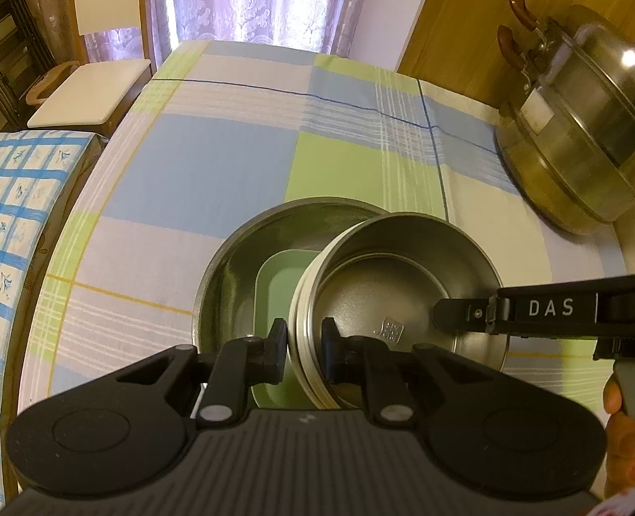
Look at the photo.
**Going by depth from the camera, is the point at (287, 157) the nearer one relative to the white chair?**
yep

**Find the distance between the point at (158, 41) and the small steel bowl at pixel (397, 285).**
1522 mm

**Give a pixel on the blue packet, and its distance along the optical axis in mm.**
I don't see any blue packet in this image.

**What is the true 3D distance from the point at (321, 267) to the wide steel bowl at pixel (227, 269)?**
109 mm

